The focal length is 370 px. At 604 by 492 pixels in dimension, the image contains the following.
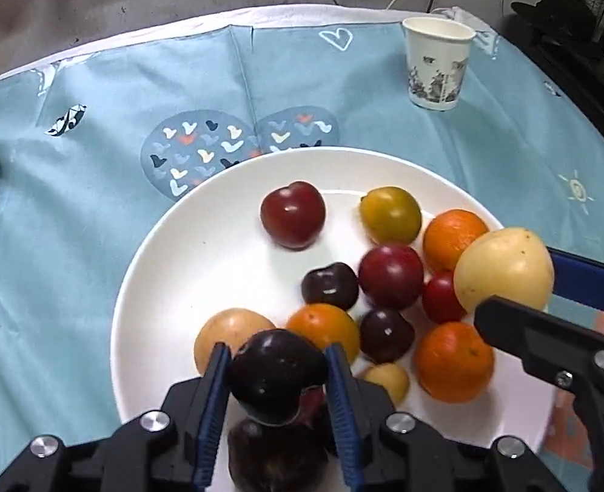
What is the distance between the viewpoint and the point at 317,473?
5.92 inches

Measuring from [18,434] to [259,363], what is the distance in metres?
0.185

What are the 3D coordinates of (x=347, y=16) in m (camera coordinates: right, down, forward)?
(0.065, -0.308, 0.431)

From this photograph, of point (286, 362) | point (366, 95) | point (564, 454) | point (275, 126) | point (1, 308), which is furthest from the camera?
point (366, 95)

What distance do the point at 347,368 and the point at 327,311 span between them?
0.076m

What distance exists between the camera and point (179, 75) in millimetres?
343

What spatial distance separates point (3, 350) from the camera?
0.178m

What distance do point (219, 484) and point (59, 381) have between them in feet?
0.382

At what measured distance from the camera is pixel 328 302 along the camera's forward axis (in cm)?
20.0

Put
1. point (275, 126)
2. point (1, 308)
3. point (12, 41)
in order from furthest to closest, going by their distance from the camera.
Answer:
point (12, 41)
point (275, 126)
point (1, 308)

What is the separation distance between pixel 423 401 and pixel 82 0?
1010mm

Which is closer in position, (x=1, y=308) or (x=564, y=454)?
(x=564, y=454)

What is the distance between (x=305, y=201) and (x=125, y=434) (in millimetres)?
170

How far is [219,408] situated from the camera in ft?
0.298

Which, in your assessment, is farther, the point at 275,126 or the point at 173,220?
the point at 275,126

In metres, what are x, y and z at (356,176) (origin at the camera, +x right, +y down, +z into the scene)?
(0.038, -0.048, 0.254)

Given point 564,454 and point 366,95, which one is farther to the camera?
point 366,95

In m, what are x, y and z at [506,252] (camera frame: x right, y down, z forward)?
(0.066, 0.002, 0.108)

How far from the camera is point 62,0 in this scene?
0.615 meters

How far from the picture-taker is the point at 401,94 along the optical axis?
34.7cm

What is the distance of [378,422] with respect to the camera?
0.082 m

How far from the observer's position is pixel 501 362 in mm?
202

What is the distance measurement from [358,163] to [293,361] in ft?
0.581
